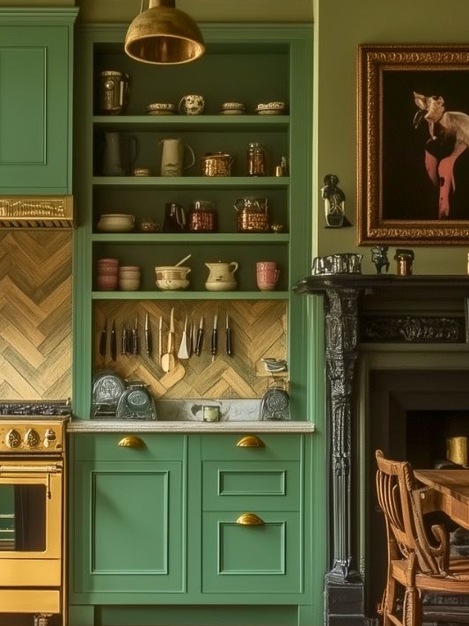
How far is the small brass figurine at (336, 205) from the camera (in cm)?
532.0
